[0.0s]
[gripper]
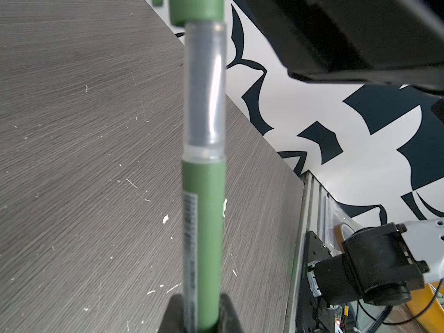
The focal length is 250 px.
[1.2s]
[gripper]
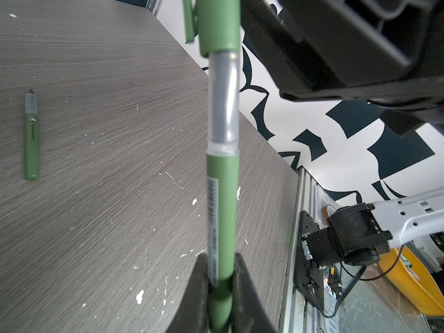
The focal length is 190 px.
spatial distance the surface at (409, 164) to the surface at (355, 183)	14 centimetres
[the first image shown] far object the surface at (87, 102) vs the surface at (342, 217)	The surface at (342, 217)
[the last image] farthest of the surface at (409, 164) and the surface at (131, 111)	The surface at (409, 164)
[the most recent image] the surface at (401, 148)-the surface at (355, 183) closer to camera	The surface at (401, 148)
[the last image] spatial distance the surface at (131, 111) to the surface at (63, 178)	16 centimetres
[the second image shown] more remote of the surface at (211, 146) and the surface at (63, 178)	The surface at (63, 178)
